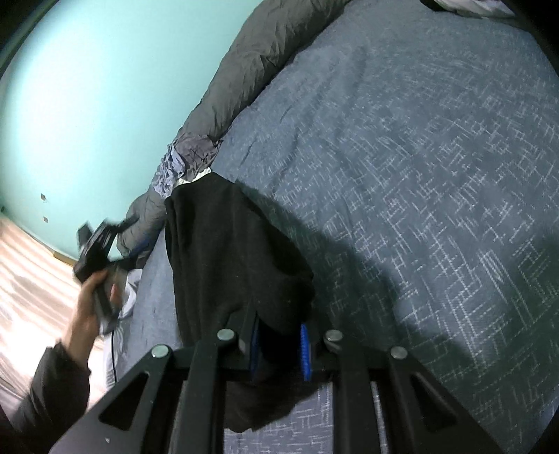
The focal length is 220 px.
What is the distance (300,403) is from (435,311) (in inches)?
4.59

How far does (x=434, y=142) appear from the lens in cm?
12.1

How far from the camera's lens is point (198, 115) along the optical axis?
0.750 metres

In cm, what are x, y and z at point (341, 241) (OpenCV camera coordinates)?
(5.1, 0.2, 17.0)

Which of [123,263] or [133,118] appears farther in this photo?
[133,118]

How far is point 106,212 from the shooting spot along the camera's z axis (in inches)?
48.24

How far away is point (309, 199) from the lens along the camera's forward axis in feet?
0.735

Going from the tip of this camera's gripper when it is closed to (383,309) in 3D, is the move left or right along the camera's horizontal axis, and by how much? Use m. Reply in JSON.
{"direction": "right", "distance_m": 0.065}

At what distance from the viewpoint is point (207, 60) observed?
0.752 metres

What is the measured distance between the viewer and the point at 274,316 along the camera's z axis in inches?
3.61

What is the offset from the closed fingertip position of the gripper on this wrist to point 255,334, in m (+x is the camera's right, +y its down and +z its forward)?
(-0.011, 0.002, -0.048)

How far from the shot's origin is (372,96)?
19.5cm

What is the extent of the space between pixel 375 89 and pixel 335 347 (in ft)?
0.888

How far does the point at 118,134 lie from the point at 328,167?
1.333 meters

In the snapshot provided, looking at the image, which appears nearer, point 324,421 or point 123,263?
point 324,421

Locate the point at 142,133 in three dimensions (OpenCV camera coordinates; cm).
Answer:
(-78.6, -60.7, 94.6)

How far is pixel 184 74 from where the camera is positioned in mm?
777

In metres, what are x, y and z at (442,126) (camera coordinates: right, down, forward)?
(0.130, -0.090, 0.116)

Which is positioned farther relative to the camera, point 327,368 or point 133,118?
point 133,118

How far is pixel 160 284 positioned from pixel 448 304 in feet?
2.527

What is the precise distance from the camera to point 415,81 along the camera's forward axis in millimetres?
146

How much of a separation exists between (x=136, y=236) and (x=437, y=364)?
4.310ft

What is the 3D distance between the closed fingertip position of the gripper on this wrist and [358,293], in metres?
0.056

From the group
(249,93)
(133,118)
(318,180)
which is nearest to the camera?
(318,180)

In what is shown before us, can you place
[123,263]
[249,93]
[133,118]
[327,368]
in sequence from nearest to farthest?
1. [327,368]
2. [123,263]
3. [249,93]
4. [133,118]

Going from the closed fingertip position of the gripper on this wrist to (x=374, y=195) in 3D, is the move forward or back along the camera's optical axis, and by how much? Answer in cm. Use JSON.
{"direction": "forward", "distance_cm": 2.9}

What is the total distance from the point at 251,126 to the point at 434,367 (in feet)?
2.114
